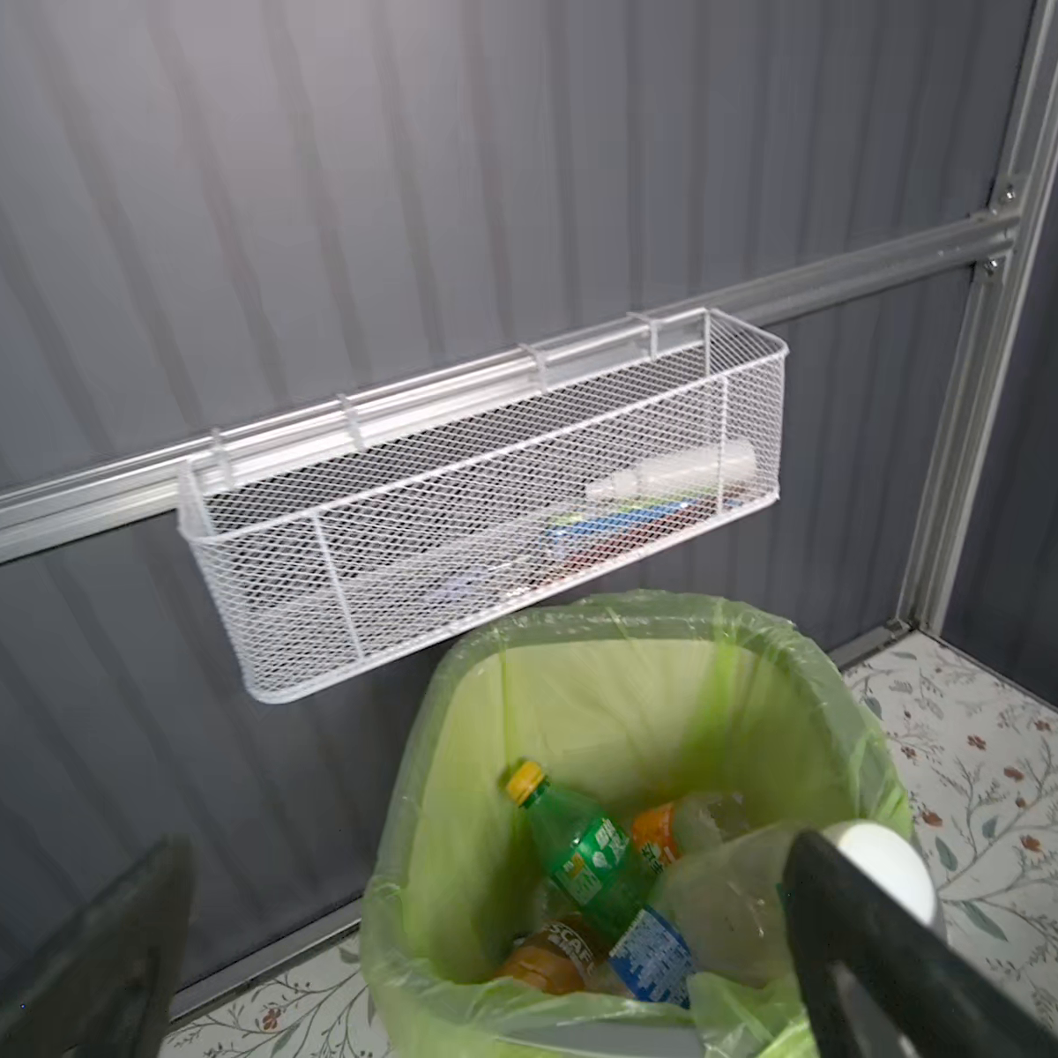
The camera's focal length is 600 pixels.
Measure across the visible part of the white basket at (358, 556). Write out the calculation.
Physical span: about 37.8 cm
Opposite edges: (211, 590), (781, 413)
Apparent span = sqrt((781 - 211)^2 + (590 - 413)^2) = 597 px
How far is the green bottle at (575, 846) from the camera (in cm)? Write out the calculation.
Physical span: about 5.9 cm
Opposite edges: (545, 872), (609, 818)
Apparent span = sqrt((609 - 545)^2 + (872 - 818)^2) = 84 px
Depth = focal length * physical span / apparent span = 600 * 5.9 / 84 = 42.1 cm
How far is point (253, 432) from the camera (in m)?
0.39
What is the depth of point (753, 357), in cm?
43.2
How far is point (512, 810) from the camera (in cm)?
49.2
